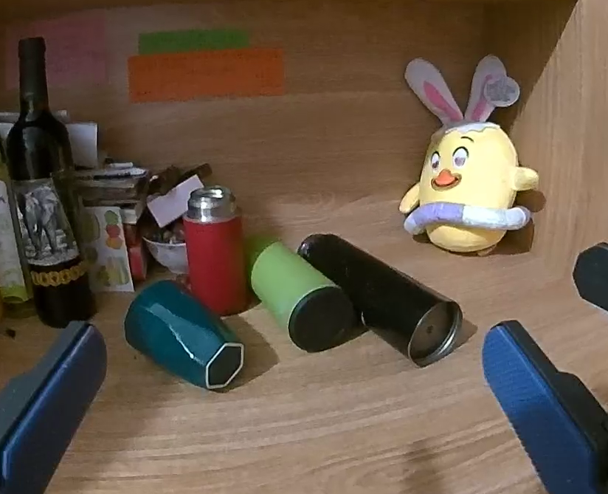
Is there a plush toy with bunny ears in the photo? Yes, there is.
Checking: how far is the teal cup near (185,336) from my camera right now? Approximately 13.6 in.
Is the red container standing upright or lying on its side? Standing upright.
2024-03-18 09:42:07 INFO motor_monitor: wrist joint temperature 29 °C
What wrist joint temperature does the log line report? The log line reports a wrist joint temperature of 29 °C.
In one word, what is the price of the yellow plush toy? Unknown
